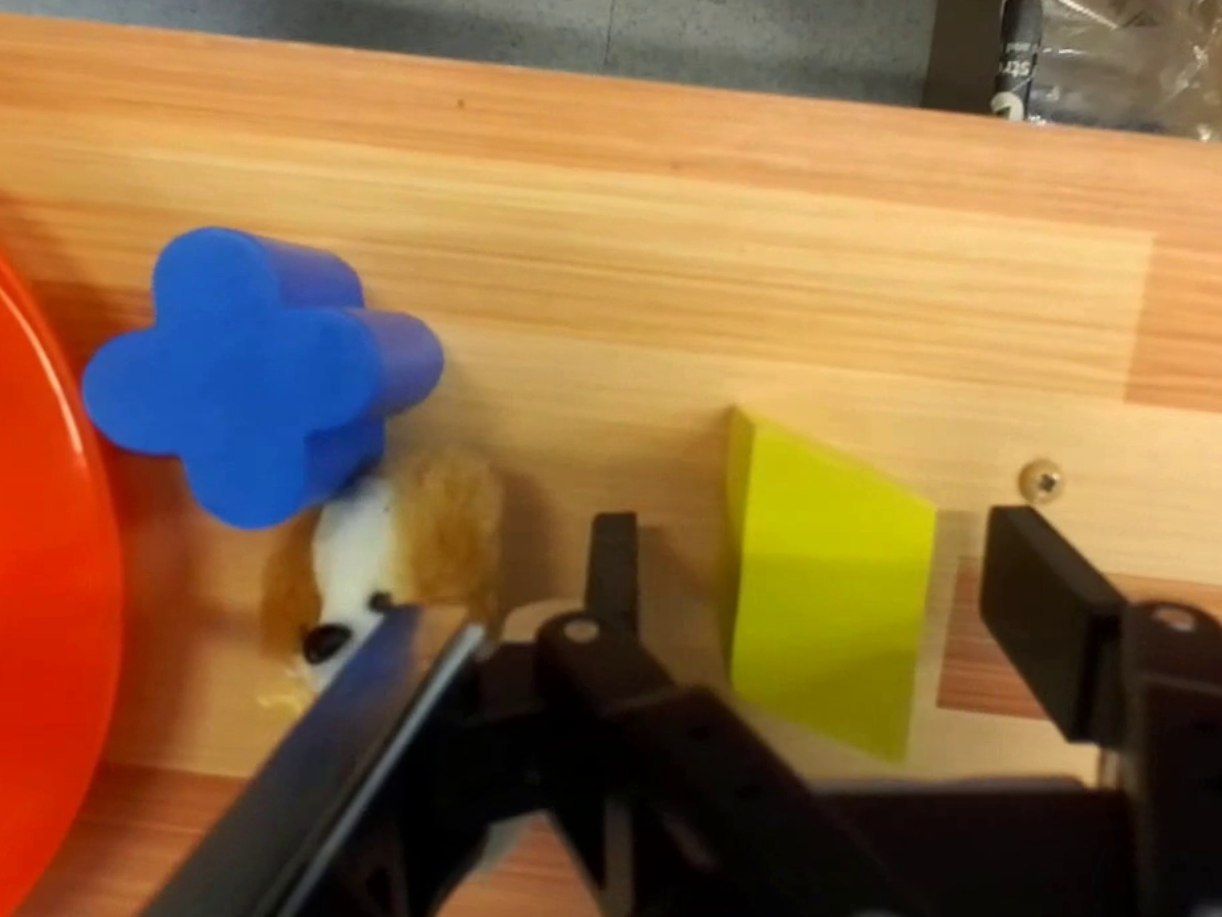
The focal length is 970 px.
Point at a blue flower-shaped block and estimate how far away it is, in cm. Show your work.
Pixel: (255, 389)
Edge pixels: (154, 297), (375, 458)
Size in the image = sqrt((375 - 154)^2 + (458 - 297)^2) = 273 px
Real size: about 4.2 cm
Depth = focal length * real size / size in the image = 970 * 4.2 / 273 = 14.9 cm
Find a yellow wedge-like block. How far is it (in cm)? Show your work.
Pixel: (833, 528)
Edge pixels: (802, 723), (836, 452)
Size in the image = sqrt((836 - 802)^2 + (723 - 452)^2) = 273 px
Real size: about 4.1 cm
Depth = focal length * real size / size in the image = 970 * 4.1 / 273 = 14.6 cm
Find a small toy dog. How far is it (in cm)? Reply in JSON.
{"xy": [390, 548], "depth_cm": 15.6}
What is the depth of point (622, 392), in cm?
18.4
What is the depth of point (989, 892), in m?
0.084
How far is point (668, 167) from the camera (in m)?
0.179
